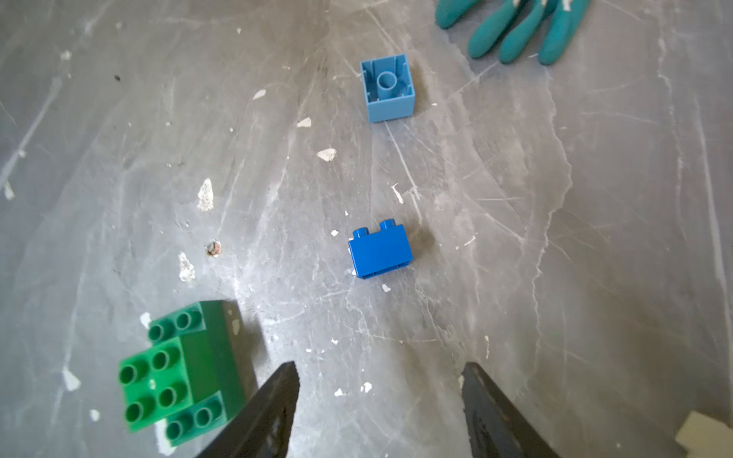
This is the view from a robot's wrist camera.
### Suppose a bug flipped the camera feed horizontally. Would the green brick seen at 189,390 then show up to the right or left of the small blue brick seen at 380,250?
right

### If this image were projected onto a see-through screen, is the green brick seen at 189,390 on the left or right for viewers behind the screen?
right

